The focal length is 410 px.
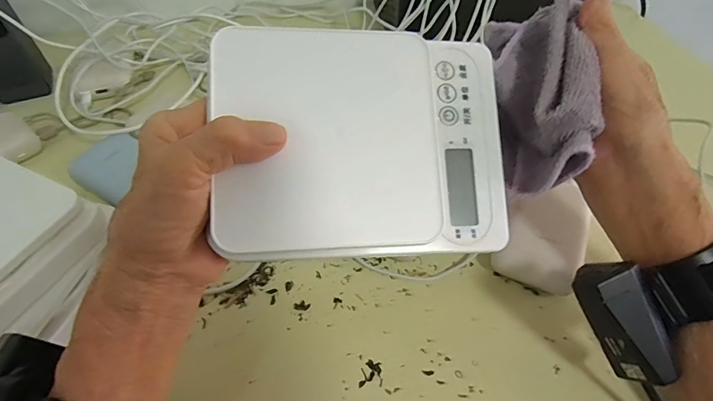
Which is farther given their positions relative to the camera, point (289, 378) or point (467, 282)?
point (467, 282)

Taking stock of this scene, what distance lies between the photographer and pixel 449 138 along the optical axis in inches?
10.00

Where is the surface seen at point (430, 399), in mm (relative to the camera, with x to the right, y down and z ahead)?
(48, 130, 270)

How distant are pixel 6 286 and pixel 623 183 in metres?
0.393

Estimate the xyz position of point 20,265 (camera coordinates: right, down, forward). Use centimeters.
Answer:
(-22.3, 4.3, 27.4)

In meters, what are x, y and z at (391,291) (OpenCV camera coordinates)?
(0.027, 0.070, 0.319)

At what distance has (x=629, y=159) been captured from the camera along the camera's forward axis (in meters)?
0.244

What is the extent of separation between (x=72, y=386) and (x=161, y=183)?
0.347 feet

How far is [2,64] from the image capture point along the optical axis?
45.7cm

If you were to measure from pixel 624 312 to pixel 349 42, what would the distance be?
21.5 centimetres

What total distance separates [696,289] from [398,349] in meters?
0.180

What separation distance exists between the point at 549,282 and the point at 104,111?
1.532 feet

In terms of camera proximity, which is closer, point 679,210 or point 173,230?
point 173,230

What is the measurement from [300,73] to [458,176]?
11.2 cm

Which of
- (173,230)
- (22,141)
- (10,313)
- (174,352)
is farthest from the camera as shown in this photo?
(22,141)

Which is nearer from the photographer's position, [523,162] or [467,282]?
[523,162]

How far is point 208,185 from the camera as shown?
0.691 ft

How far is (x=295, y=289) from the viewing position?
321 mm

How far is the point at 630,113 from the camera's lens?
24.2cm

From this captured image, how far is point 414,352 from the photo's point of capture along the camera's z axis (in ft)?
0.949

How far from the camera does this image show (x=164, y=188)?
19.6 centimetres

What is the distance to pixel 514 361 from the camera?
0.285 m

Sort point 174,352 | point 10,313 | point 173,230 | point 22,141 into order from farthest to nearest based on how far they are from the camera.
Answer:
point 22,141 > point 10,313 > point 174,352 > point 173,230
